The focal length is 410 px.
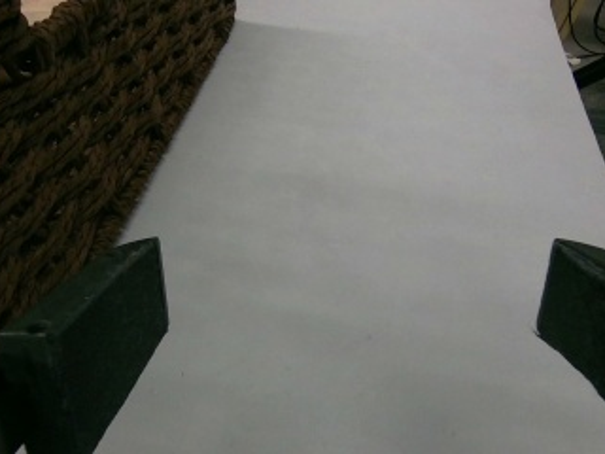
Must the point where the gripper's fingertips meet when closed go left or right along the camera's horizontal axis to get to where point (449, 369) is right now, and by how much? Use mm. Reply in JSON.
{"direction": "right", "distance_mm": 43}

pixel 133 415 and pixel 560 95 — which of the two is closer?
pixel 133 415

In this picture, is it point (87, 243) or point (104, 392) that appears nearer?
point (104, 392)

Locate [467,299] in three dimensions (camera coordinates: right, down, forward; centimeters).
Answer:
(7.0, 3.1, 17.1)

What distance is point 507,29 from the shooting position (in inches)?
11.83

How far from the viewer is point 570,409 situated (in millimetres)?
146

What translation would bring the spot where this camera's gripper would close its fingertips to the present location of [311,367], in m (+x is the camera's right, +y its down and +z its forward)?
(-0.009, 0.046, 0.041)

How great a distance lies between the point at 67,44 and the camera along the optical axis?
140 millimetres

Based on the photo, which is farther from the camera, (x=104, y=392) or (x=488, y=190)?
(x=488, y=190)

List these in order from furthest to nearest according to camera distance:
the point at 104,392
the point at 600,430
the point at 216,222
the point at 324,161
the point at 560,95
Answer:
the point at 560,95, the point at 324,161, the point at 216,222, the point at 600,430, the point at 104,392

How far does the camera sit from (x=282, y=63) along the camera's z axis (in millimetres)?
268

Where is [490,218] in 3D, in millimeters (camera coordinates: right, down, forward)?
(91, -4, 196)

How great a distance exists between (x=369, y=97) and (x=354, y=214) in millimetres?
92

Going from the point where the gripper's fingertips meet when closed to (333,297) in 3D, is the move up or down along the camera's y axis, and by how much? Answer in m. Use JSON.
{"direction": "down", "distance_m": 0.023}

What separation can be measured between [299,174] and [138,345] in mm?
142

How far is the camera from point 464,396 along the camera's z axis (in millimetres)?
148

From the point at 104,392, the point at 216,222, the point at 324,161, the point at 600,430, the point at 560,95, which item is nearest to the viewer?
the point at 104,392

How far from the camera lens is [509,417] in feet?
0.472

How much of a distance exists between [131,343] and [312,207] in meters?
0.130

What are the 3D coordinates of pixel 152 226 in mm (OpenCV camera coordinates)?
(-69, 0, 191)

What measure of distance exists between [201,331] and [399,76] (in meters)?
0.199

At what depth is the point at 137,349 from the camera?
0.264ft

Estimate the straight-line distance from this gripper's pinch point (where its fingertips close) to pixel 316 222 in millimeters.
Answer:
81

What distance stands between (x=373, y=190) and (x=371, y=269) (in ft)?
0.151

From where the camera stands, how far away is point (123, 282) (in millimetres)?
75

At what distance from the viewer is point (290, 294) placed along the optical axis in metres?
0.171

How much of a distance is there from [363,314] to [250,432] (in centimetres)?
6.0
